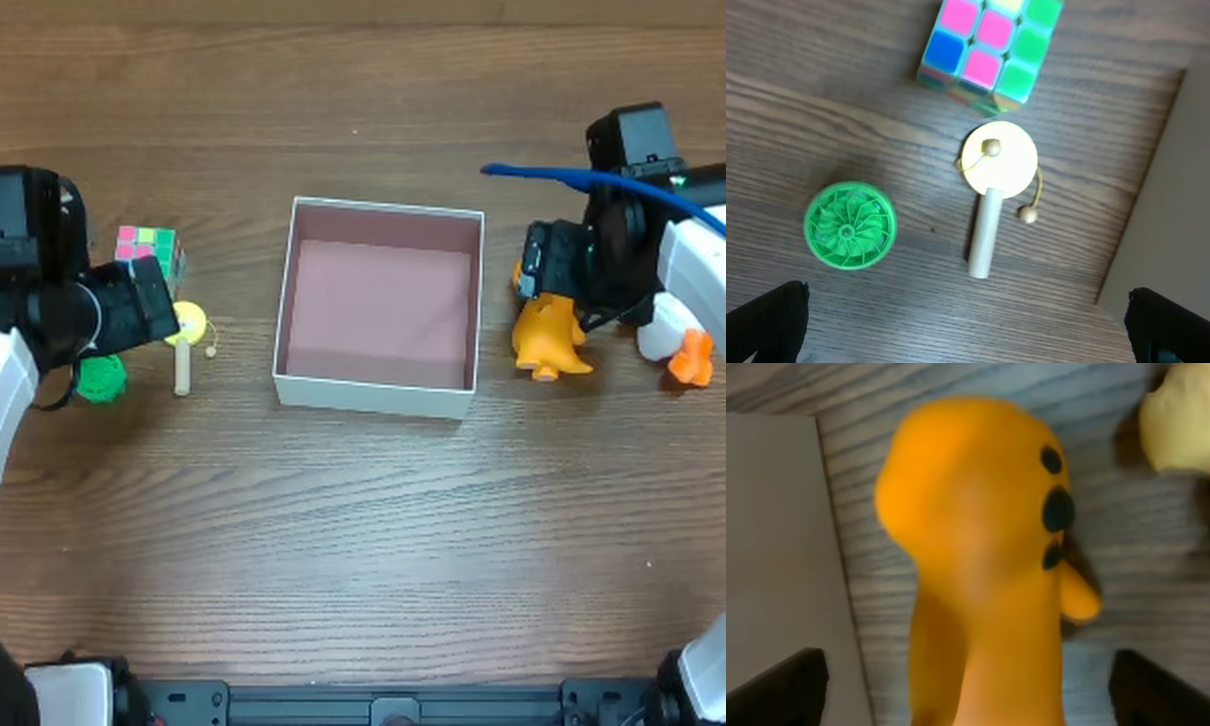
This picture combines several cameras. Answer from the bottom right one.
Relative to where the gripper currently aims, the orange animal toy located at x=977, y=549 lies 0.4 cm to the right and 2.5 cm up.
